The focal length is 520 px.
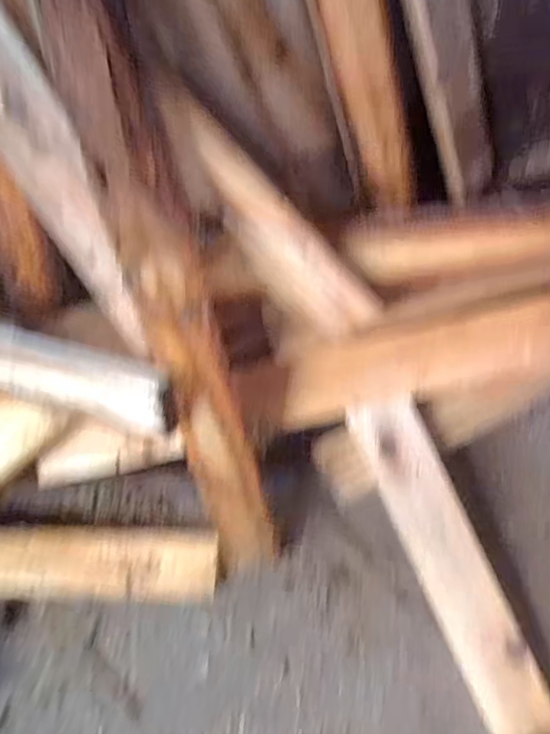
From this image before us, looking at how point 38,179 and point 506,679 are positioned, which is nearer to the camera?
point 38,179

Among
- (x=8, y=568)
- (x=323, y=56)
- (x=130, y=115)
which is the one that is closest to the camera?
(x=130, y=115)

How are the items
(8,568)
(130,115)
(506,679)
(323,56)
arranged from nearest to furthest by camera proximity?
(130,115)
(323,56)
(506,679)
(8,568)

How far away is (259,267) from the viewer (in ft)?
1.331

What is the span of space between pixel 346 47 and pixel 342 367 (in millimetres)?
255

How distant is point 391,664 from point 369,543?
11.0 centimetres

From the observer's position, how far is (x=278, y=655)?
523 mm

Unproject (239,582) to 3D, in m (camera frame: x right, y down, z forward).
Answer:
(-0.030, 0.206, 0.528)

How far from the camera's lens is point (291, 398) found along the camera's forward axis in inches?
18.72

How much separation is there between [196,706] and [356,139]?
54.1cm

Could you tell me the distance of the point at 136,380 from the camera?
0.402 metres

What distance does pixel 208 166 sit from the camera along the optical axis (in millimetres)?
354

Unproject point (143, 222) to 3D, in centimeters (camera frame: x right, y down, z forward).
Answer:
(-8.4, -9.6, 34.9)

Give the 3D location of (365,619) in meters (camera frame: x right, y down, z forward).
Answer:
(0.091, 0.241, 0.513)

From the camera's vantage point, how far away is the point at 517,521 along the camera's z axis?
507mm

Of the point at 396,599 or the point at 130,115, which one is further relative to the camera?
the point at 396,599

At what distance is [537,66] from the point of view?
462 mm

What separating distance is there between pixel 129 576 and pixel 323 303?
317mm

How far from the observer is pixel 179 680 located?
21.23 inches

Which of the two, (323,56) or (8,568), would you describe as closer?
(323,56)

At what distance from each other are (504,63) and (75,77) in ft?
1.271

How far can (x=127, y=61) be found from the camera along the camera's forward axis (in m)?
0.305

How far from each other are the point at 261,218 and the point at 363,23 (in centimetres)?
15.6
